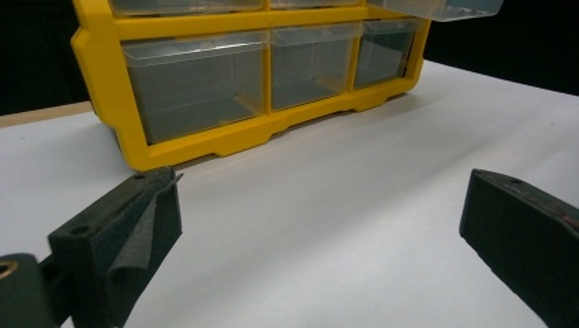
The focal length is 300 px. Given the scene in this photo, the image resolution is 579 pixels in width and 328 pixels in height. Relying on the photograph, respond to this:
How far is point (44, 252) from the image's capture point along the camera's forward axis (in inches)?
7.09

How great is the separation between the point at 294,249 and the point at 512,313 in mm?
125

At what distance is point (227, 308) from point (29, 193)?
188 millimetres

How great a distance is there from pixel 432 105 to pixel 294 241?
0.321 metres

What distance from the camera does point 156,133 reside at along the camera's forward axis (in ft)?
0.782

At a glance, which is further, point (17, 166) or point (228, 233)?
point (17, 166)

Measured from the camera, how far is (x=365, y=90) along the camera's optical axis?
373 millimetres

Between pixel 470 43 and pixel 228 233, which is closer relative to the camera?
pixel 228 233

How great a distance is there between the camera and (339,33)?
0.296 meters

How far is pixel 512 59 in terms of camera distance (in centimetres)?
68.9

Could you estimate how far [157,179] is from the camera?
0.084 metres

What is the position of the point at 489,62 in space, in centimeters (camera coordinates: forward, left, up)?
(72.9, -50.0, 25.2)

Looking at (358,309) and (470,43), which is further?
(470,43)

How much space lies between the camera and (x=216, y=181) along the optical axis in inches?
9.80

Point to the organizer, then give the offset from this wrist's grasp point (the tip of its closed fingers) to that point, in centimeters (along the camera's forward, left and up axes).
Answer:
[224, 140], offset (15.7, 6.9, 2.8)

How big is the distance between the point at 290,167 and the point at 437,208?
0.414 ft

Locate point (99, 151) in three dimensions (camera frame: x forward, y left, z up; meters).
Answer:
(0.280, 0.181, 0.012)

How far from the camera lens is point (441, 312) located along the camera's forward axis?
0.158 meters
